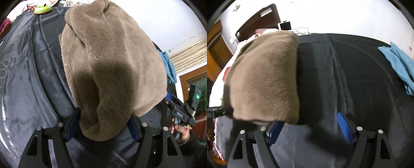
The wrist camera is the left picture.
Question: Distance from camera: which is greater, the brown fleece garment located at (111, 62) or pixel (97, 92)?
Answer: Pixel (97, 92)

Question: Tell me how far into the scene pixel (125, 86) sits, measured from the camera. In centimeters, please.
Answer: About 7.9 cm

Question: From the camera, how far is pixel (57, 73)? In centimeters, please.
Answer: About 12.4 cm

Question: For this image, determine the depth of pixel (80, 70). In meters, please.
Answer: About 0.100 m

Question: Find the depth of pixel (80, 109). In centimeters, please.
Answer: About 10.6 cm

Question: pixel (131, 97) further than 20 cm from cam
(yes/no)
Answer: No

